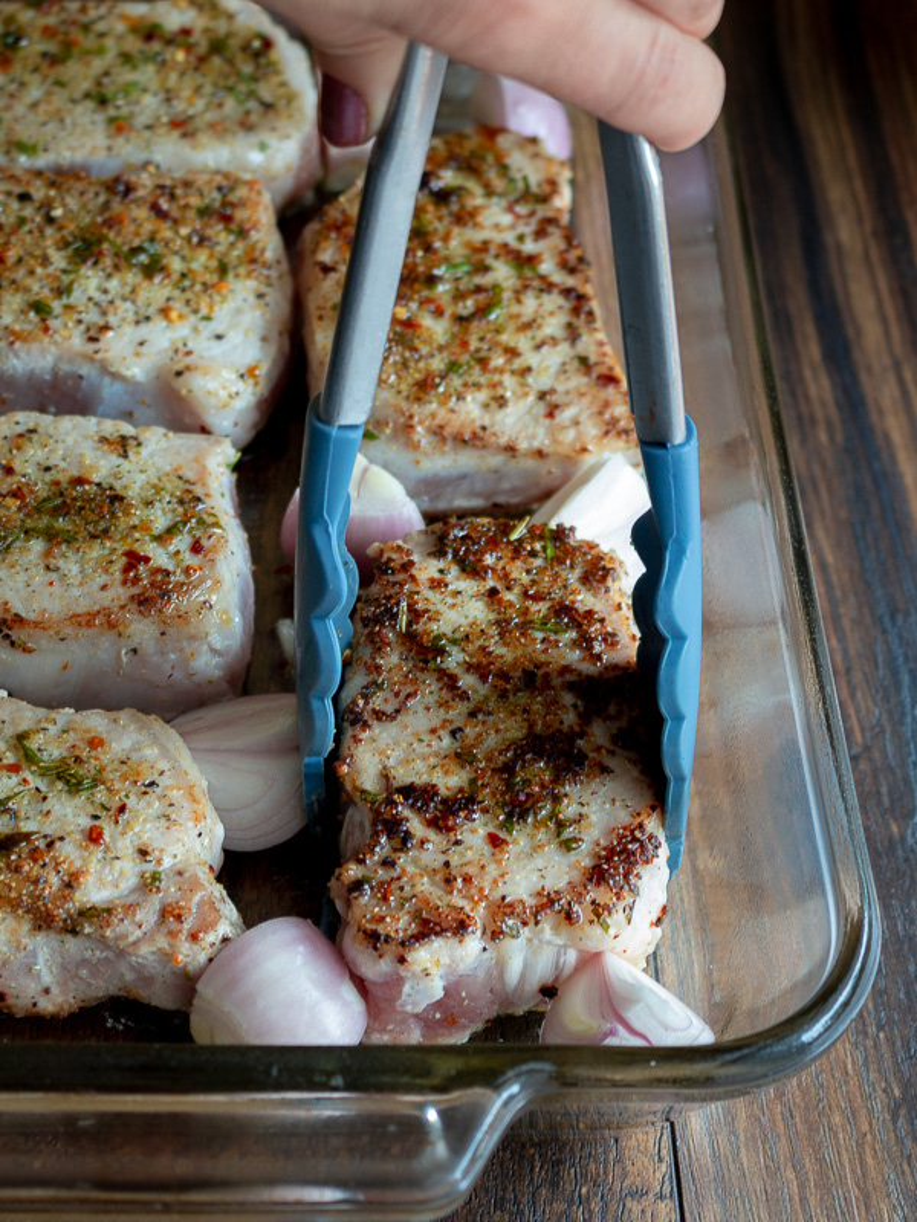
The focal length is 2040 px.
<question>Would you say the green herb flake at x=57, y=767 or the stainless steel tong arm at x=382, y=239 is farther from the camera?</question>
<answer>Looks like the green herb flake.</answer>
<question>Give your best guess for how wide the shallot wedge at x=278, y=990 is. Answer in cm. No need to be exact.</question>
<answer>That'd be about 3 cm.</answer>
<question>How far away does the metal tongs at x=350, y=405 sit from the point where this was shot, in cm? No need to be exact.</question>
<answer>It's about 40 cm away.</answer>
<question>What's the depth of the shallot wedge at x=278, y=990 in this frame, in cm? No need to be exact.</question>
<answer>The shallot wedge at x=278, y=990 sits about 42 cm away.</answer>
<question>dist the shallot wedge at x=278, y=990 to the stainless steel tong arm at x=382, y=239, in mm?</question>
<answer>Roughly 156 mm in a straight line.</answer>
